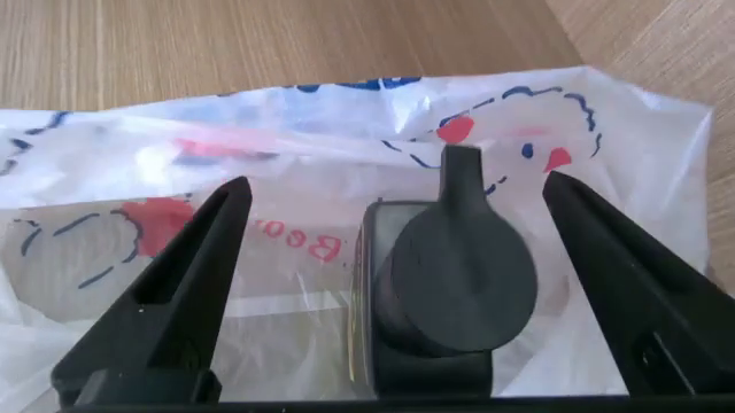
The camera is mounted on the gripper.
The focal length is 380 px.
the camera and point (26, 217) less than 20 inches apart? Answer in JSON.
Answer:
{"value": true}
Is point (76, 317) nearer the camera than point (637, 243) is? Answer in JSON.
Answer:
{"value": false}
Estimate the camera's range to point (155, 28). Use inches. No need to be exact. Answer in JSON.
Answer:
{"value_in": 10}
